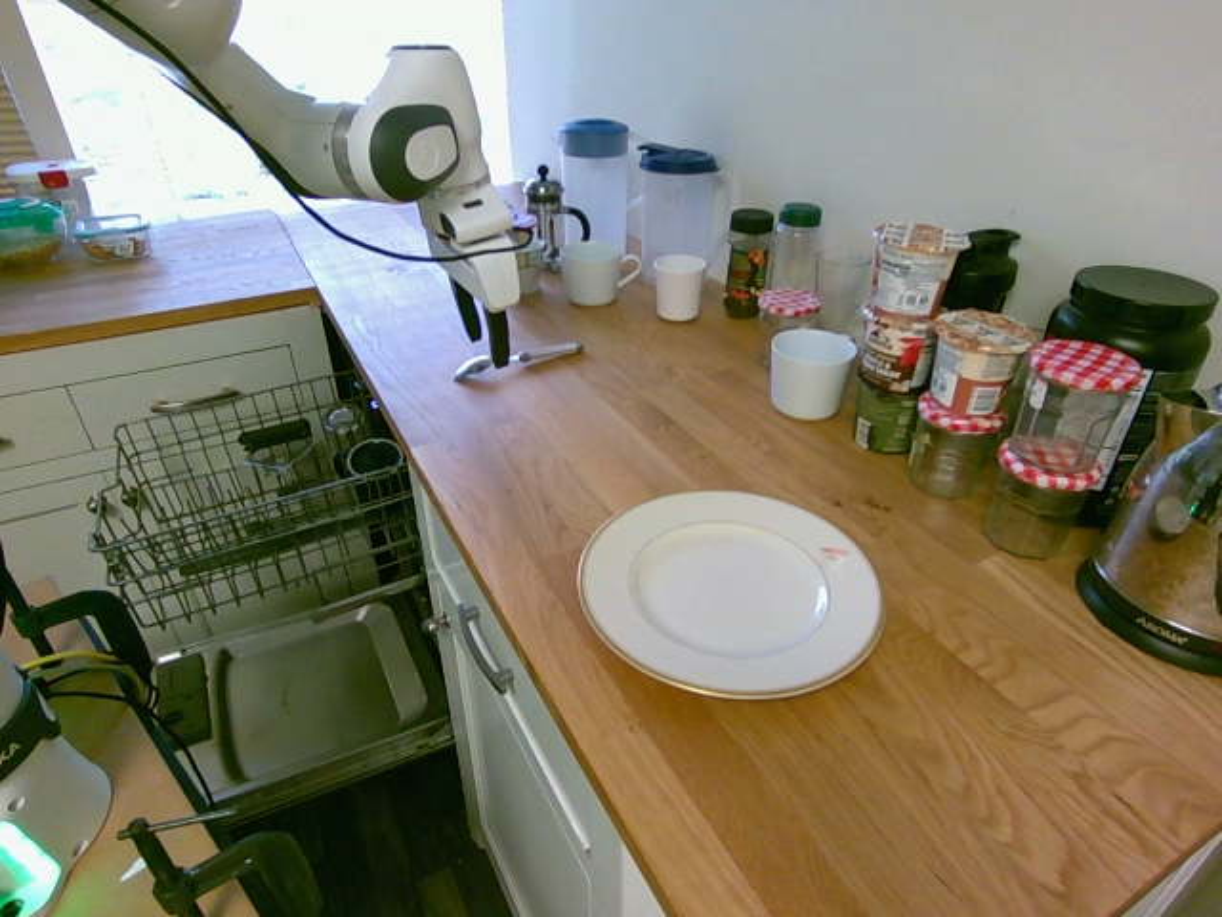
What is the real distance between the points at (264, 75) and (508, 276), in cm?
28.3
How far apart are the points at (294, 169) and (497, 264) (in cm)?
21.2
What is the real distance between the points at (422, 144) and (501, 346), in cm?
25.7
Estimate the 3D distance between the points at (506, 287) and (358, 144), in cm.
20.0
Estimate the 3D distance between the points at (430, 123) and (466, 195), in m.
0.10
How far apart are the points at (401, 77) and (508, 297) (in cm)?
22.9
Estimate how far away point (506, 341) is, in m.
0.88
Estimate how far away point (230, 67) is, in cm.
62.7
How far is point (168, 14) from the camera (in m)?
0.48
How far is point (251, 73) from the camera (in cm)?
65.0
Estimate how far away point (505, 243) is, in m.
0.78
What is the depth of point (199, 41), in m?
0.51
